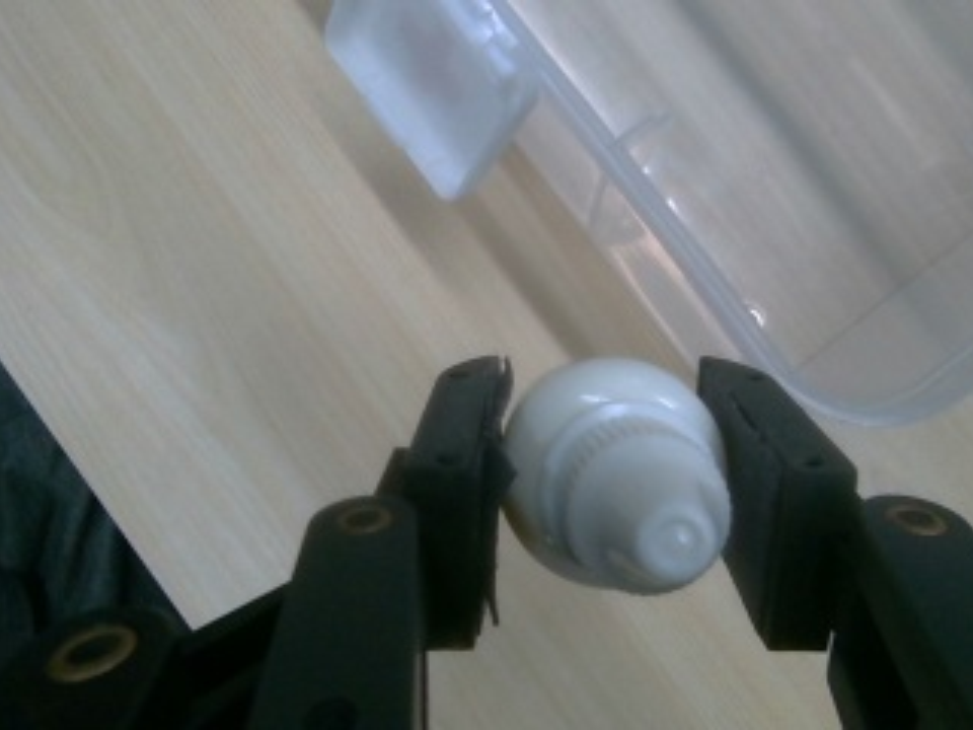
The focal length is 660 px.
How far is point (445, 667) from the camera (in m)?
0.26
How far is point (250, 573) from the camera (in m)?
0.26
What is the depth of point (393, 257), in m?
0.26
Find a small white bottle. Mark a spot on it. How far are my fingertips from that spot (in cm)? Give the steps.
Where the fingertips would meet: pixel (589, 403), depth ≈ 11.2 cm
Small white bottle: pixel (615, 497), depth ≈ 7.3 cm
Ahead = object depth − fingertip depth = 7.3 − 11.2 = -3.9 cm
Right of the fingertips ≈ 0.0 cm
Down from the fingertips ≈ 0.8 cm
Total distance = √(ahead² + right² + down²) = √((-3.9)² + 0.0² + 0.8²) = 4.0 cm
